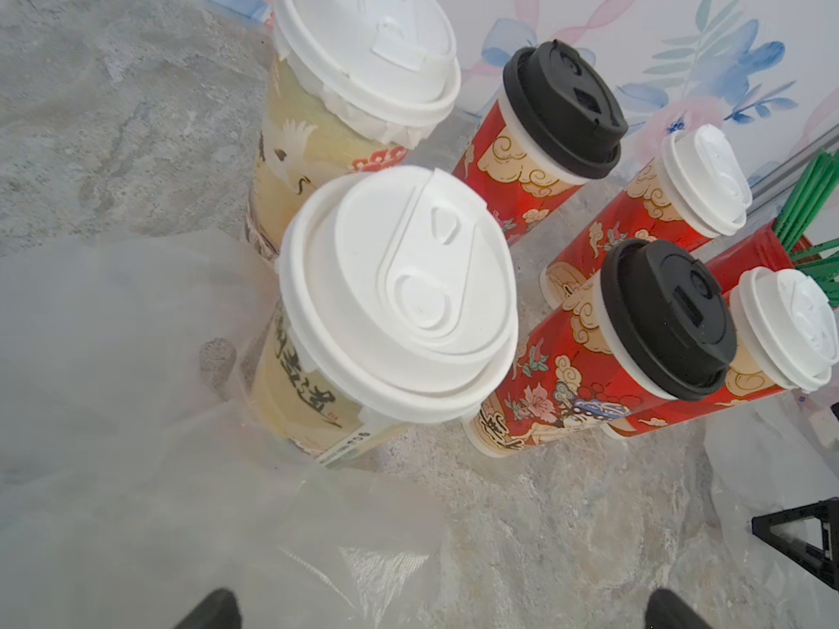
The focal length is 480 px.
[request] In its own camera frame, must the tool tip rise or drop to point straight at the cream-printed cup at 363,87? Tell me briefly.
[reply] Should be up.
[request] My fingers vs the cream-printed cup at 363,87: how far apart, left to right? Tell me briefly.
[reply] Estimate: 1.4 inches left.
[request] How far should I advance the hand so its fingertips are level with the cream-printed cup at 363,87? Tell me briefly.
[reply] That'd be 6.1 inches.
